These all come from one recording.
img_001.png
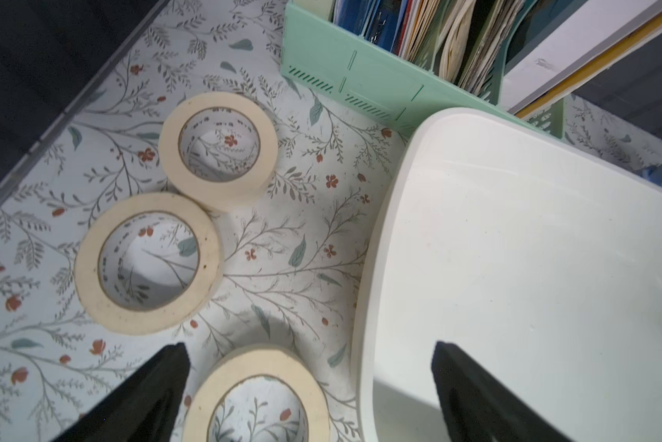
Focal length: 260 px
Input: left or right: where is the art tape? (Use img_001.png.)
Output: Left.
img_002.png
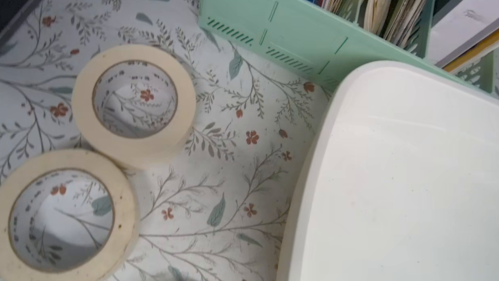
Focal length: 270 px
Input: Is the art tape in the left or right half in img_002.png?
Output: Left.
